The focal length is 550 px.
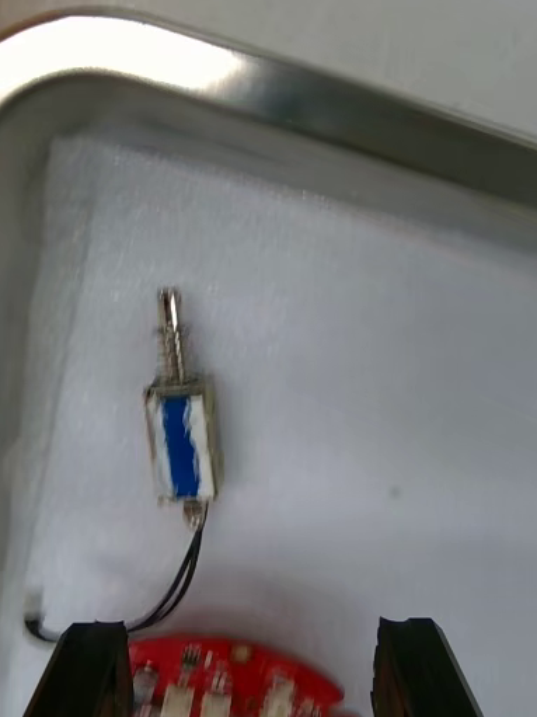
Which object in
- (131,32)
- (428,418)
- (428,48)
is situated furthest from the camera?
(428,418)

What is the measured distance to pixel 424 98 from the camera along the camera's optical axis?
0.432 feet

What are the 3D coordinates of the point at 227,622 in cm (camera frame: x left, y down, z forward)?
(1.2, 8.1, 16.6)

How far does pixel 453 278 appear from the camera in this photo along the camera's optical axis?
140 millimetres

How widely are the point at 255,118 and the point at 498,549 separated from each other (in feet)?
0.443

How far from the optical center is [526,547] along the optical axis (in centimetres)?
16.0

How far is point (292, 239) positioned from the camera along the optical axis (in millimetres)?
137

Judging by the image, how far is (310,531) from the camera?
0.158 metres

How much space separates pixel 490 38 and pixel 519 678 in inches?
7.21

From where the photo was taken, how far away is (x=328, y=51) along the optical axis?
129mm

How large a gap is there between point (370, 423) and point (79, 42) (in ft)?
0.357

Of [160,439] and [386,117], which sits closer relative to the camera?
[386,117]

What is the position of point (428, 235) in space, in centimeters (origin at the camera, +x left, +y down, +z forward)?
(-3.9, -3.0, 13.8)

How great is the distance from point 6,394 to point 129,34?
0.093 m

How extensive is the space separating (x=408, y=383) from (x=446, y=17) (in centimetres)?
8.6

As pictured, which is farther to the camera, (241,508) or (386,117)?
(241,508)

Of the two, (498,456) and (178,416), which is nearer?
(178,416)

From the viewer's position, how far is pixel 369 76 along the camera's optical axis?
0.428 feet

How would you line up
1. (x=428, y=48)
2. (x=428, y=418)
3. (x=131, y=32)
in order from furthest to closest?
(x=428, y=418) → (x=428, y=48) → (x=131, y=32)

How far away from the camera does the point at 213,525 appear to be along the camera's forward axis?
157mm

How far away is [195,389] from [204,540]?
5.2 centimetres

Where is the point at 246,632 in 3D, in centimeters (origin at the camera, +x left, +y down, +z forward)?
(0.7, 8.5, 16.7)

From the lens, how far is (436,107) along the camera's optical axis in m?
0.132
